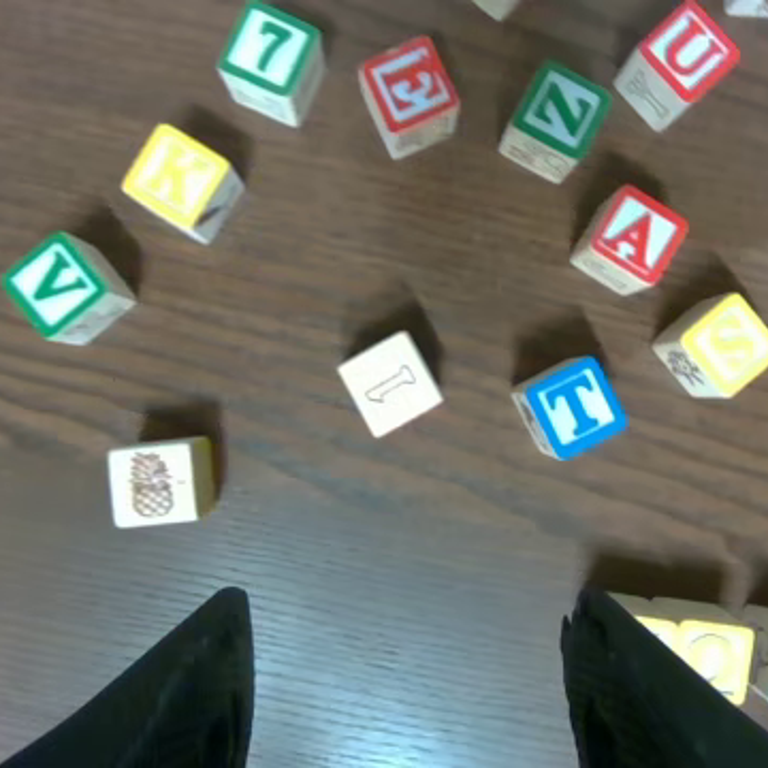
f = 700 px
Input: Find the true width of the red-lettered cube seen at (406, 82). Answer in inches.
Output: It measures about 1.3 inches.
